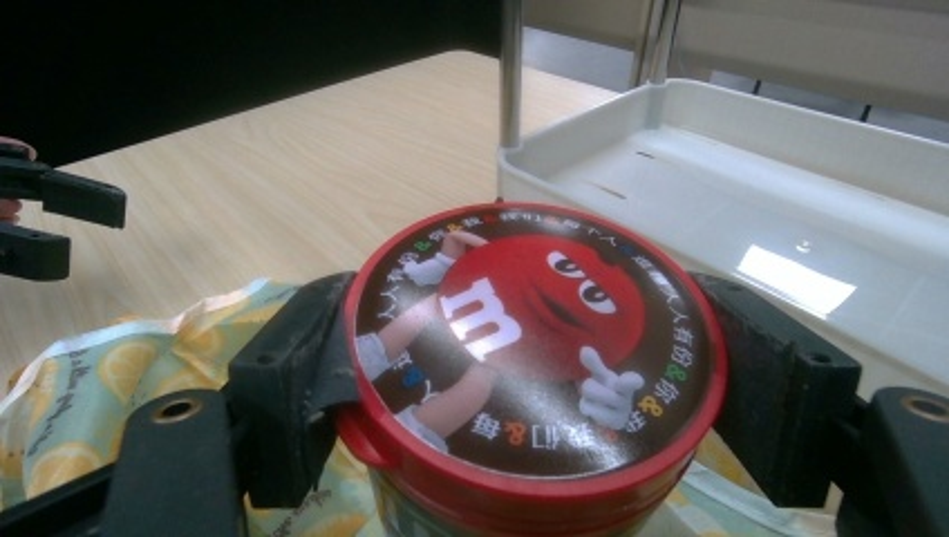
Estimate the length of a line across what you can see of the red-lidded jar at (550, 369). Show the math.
True span ≈ 5.7 cm
Edges: (357, 367), (726, 372)
Apparent span = √((726 − 357)² + (372 − 367)²) = 369 px
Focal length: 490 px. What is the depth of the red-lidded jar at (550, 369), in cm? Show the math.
Distance = focal length × true span / apparent span = 490 × 5.7 / 369 = 7.6 cm
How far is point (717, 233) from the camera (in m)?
0.299
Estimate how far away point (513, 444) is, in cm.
6.3
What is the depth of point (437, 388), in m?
0.069
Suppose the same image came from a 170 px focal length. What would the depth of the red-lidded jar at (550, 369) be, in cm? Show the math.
Distance = focal length × true span / apparent span = 170 × 5.7 / 369 = 2.6 cm
